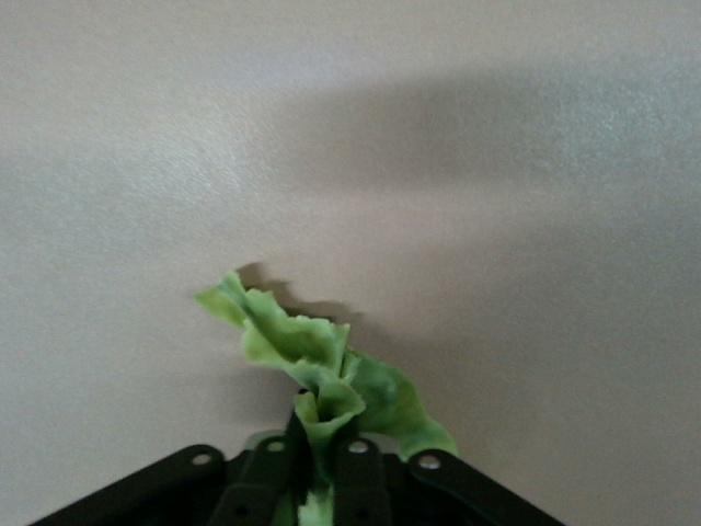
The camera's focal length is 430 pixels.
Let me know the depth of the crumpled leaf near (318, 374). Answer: roughly 13.8 cm
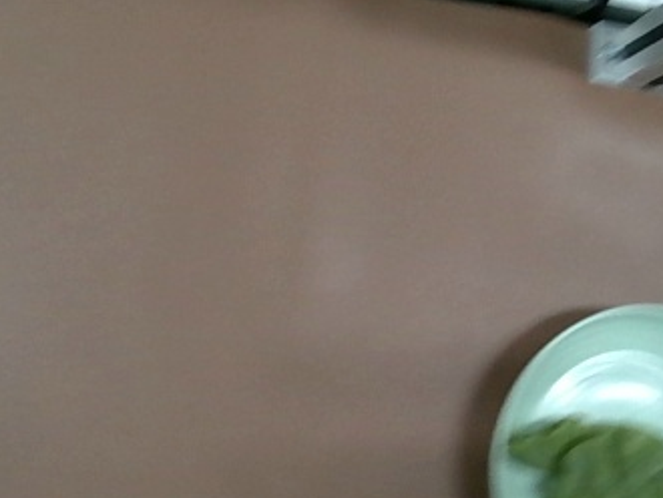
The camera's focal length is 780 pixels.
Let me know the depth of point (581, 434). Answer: roughly 47.5 cm
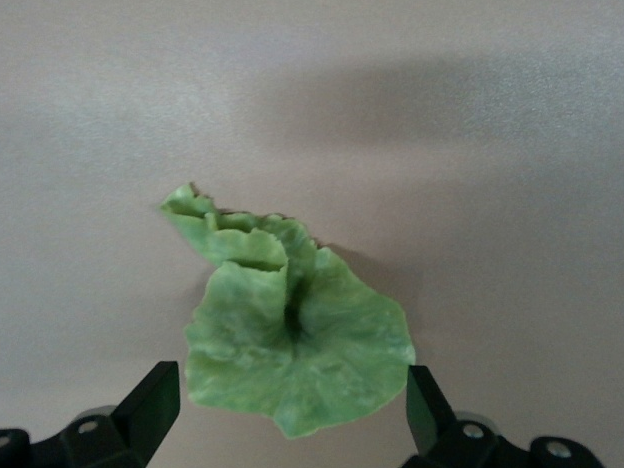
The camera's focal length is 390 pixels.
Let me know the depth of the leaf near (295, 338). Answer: roughly 18.9 cm
